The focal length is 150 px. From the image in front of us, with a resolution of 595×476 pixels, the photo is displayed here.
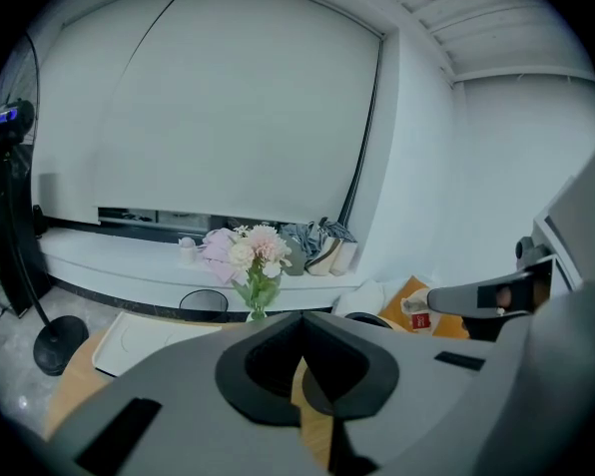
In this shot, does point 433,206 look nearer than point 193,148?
No

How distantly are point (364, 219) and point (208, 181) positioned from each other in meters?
0.915

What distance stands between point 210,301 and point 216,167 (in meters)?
0.653

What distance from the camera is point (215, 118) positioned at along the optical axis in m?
0.568

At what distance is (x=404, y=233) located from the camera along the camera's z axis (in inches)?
37.08

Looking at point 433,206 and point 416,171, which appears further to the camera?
point 433,206

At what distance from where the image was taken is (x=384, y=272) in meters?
0.997

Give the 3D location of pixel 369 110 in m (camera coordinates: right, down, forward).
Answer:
(0.518, -0.934, 0.838)

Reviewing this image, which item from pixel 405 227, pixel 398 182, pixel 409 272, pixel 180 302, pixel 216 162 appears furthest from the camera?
pixel 409 272

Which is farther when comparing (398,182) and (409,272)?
(409,272)

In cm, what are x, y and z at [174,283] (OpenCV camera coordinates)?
(-57.5, 21.1, 57.4)

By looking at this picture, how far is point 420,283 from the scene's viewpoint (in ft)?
2.264

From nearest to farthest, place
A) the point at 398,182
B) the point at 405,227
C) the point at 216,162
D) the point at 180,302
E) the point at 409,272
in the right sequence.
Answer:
the point at 180,302 < the point at 216,162 < the point at 398,182 < the point at 405,227 < the point at 409,272

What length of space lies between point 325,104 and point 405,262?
1.272m

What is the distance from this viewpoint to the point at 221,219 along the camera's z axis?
30.68 inches

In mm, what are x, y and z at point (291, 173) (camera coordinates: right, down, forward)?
(-38, -366, 810)

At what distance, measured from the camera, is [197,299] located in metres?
0.607

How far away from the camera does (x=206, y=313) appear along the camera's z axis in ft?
2.047

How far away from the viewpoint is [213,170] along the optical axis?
25.86 inches

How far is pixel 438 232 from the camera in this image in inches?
42.30

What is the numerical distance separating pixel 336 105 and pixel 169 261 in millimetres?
1282

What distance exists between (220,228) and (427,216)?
149.6cm

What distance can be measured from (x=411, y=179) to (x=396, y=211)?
0.255m
